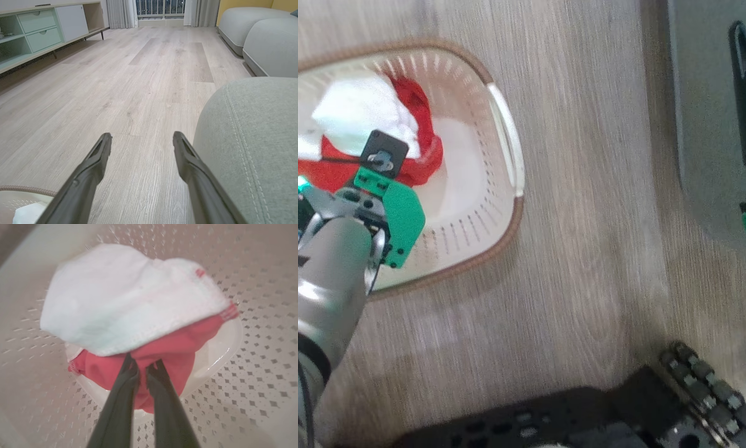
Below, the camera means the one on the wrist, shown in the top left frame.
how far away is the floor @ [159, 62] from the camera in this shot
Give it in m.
Around 1.472m.
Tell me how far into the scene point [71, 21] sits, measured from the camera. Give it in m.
Around 1.603m.
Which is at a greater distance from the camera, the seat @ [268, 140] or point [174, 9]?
Point [174, 9].
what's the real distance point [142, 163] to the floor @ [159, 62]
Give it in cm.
Around 111.2cm.
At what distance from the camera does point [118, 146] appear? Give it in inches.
Around 25.8in.
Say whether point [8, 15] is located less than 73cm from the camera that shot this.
No.
